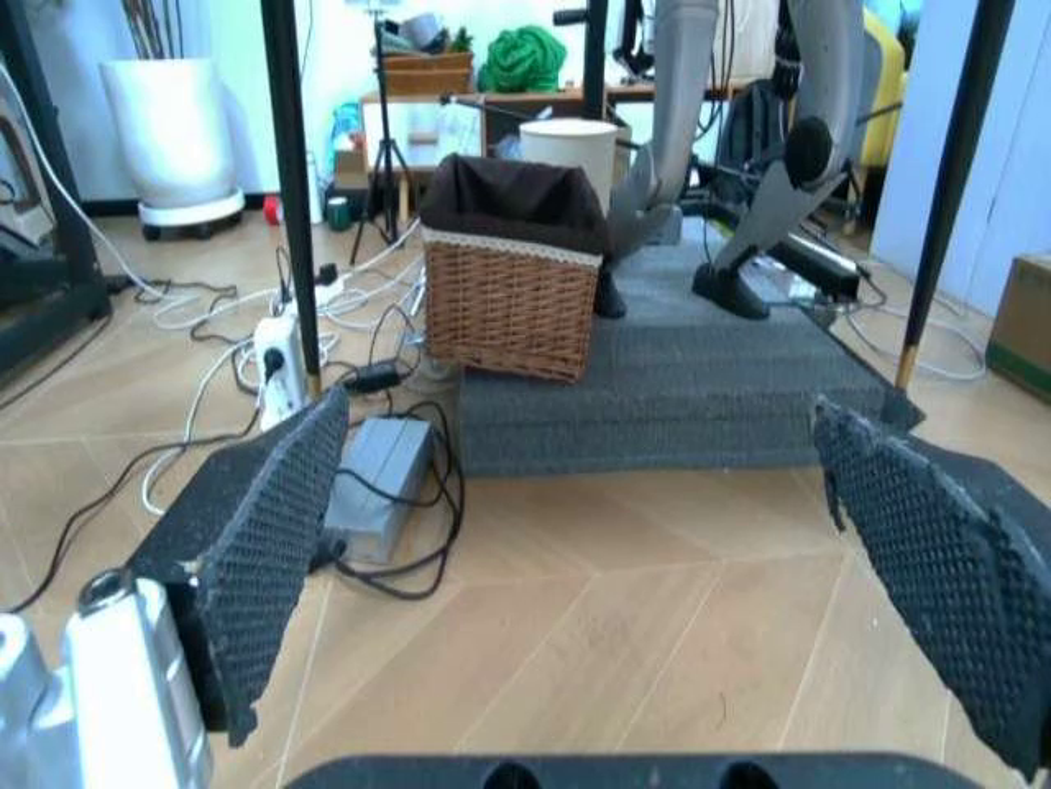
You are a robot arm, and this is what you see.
[INFO] the wicker basket at column 509, row 303 long side: 28.0 centimetres.
[INFO] the wicker basket at column 509, row 303 range from camera: 90.4 centimetres.
